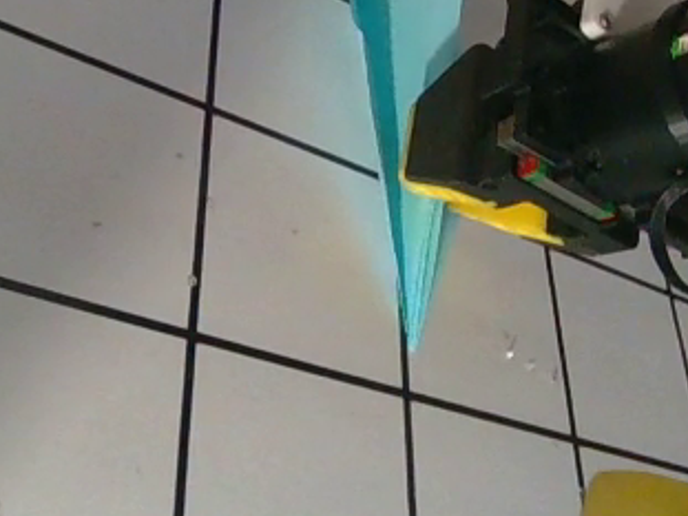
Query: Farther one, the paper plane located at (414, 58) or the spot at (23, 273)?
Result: The paper plane located at (414, 58)
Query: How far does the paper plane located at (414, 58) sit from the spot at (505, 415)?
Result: ~6.5 in
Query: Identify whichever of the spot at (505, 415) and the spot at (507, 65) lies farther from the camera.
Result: The spot at (505, 415)
